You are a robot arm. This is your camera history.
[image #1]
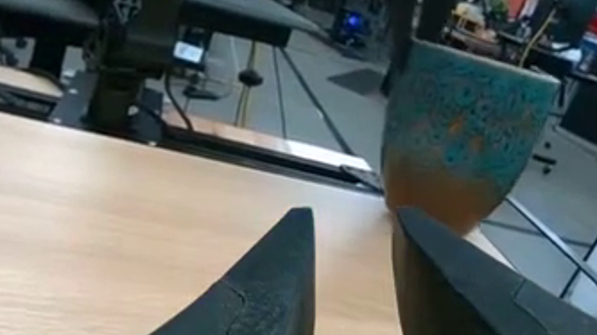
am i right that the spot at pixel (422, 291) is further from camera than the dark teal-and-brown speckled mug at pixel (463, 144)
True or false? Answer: false
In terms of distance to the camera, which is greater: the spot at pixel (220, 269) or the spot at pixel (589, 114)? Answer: the spot at pixel (589, 114)
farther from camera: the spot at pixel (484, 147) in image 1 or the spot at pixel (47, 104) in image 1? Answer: the spot at pixel (47, 104) in image 1
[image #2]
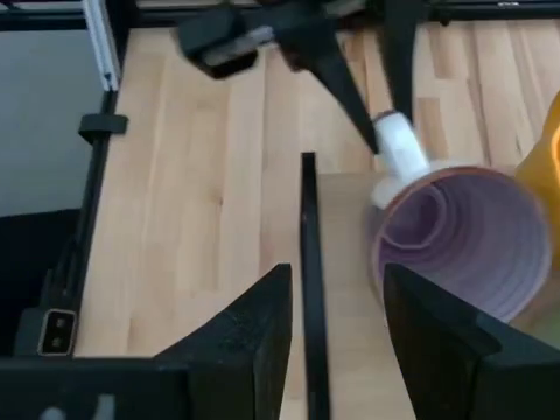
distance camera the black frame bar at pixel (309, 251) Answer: 0.246m
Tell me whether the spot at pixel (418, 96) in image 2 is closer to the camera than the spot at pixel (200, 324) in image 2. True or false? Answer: false
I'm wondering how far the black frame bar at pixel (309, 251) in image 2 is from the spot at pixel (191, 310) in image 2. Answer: 0.220m
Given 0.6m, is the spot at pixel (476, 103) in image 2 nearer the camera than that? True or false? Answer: true
